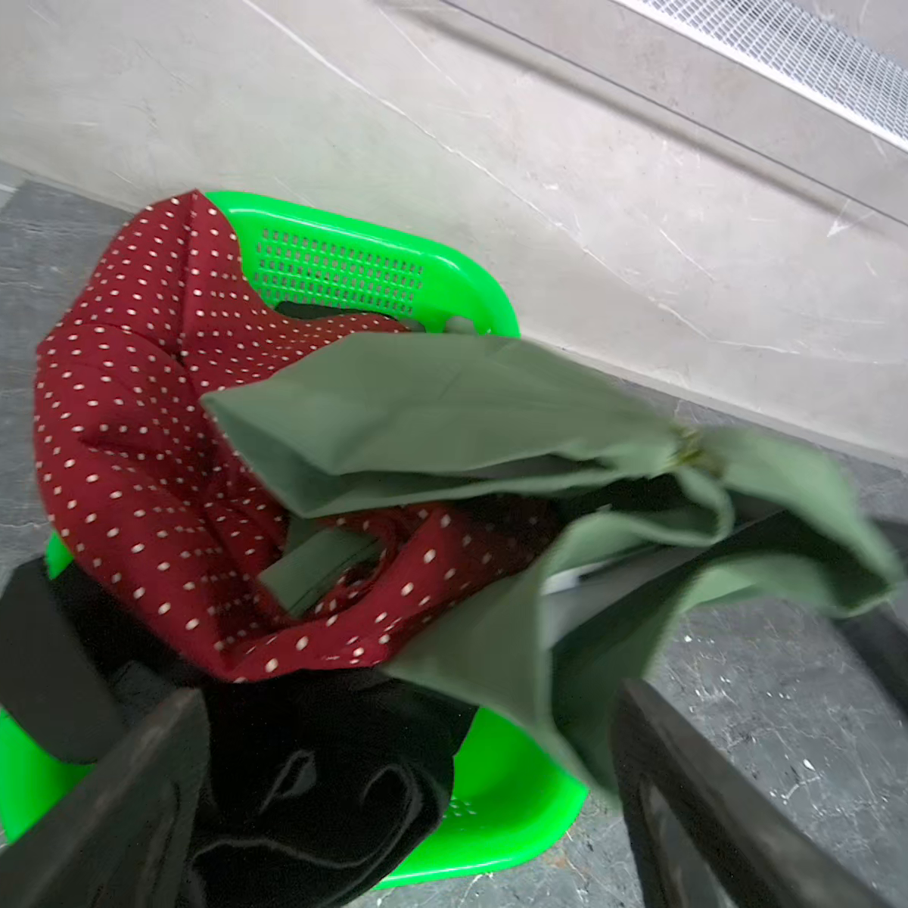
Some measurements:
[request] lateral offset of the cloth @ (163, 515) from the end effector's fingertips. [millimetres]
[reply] 108 mm left.
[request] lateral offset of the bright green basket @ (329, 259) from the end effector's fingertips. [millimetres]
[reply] 66 mm left.
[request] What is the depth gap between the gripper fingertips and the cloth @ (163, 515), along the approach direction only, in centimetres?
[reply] Roughly 12.0 cm.
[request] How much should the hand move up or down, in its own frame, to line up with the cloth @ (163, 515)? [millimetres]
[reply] 41 mm down.
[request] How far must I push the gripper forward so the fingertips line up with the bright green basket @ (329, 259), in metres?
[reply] Roughly 0.365 m.
